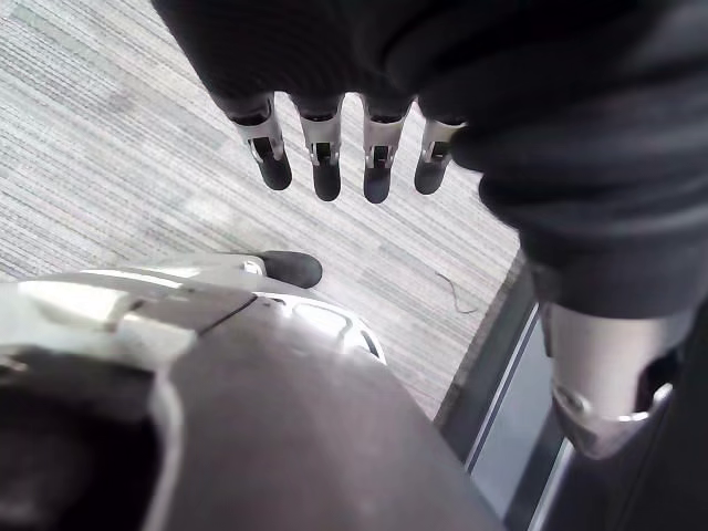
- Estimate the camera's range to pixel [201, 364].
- 96 millimeters from the camera.
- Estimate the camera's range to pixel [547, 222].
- 63 millimeters from the camera.
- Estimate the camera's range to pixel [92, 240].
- 503 millimeters from the camera.
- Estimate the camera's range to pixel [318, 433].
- 83 millimeters from the camera.
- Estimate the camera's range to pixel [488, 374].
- 582 millimeters from the camera.
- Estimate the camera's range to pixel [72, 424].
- 70 millimeters from the camera.
